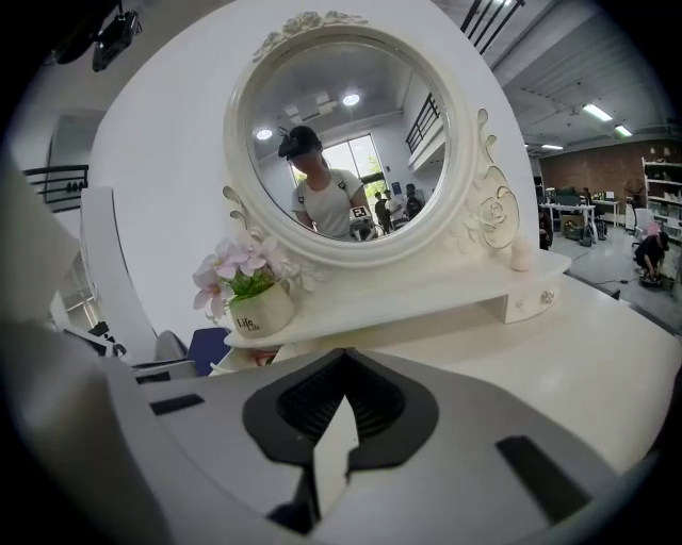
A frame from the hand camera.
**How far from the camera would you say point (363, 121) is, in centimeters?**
29.1

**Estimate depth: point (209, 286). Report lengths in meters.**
0.183

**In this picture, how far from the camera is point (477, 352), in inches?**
7.7

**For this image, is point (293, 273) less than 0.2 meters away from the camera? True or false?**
False.

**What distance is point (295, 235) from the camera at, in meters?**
0.316

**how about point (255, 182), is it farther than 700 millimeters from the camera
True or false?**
False.

